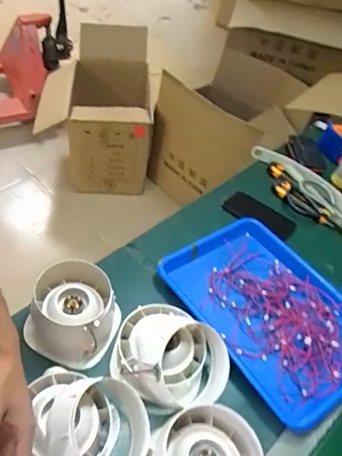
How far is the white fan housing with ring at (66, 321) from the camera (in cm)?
62.7
